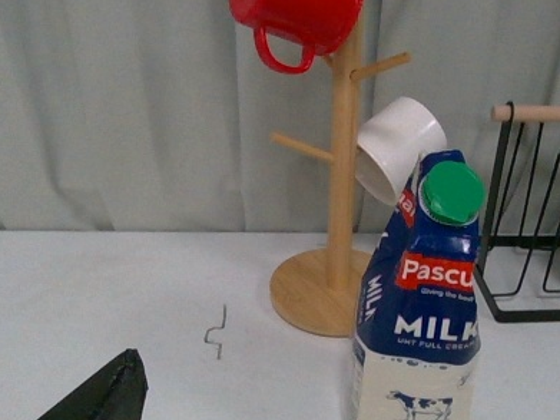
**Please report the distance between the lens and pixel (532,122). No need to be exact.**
51 cm.

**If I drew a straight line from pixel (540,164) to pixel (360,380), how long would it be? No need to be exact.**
34 cm.

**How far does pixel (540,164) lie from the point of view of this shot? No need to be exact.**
54 cm.

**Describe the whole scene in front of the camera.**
A white table stands in front of a pale grey curtain, with a wooden mug stand holding a red mug and a white mug. A blue and white carton with a green cap stands in front of it, and a black wire rack with a wooden handle is at the right edge. Part of a dark gripper shows at the lower left.

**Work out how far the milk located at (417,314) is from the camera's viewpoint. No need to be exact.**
29 cm.

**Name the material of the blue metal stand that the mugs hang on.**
The stand isn't blue metal; it is light brown and made of wood.

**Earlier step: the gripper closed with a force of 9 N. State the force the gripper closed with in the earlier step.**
9 N

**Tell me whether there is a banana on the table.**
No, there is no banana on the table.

